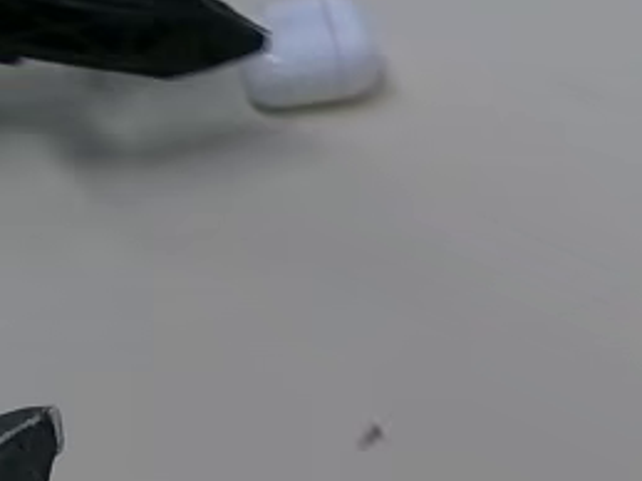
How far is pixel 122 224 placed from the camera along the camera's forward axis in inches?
10.40

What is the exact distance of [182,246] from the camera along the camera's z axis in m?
0.253

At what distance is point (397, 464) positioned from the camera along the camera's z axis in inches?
7.27

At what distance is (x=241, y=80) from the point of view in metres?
0.325

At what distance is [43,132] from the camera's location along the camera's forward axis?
0.308 meters

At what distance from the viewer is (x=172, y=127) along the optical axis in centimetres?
30.3
